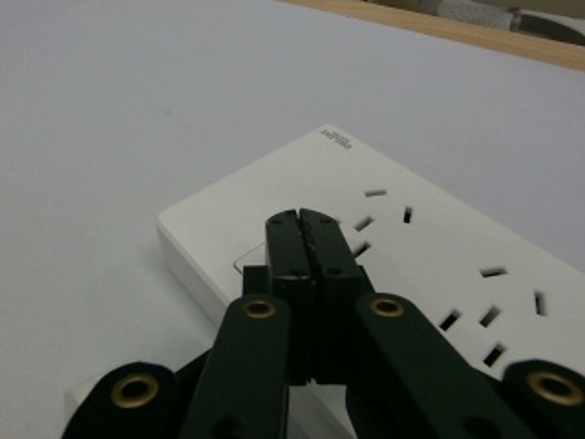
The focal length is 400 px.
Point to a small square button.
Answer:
[253, 262]

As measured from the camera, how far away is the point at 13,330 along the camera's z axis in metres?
0.124

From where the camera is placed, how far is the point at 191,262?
119 millimetres

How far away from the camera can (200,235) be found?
0.125 m

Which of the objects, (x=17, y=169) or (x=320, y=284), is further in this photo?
(x=17, y=169)

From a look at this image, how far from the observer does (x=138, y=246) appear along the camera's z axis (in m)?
0.150

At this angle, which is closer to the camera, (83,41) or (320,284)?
(320,284)

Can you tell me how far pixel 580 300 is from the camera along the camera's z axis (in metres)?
0.115

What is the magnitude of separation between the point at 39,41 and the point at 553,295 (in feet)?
1.096

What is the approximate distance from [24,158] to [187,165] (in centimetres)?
8.1

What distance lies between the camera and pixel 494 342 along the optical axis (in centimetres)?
10.5

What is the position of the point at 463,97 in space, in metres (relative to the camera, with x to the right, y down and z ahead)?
(0.097, -0.069, 0.233)

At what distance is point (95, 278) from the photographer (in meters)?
0.139

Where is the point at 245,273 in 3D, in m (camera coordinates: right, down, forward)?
(-0.010, 0.012, 0.087)

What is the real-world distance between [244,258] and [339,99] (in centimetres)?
14.1

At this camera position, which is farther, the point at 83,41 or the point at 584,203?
the point at 83,41

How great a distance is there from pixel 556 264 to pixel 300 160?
0.289 ft

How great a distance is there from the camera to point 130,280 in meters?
0.139
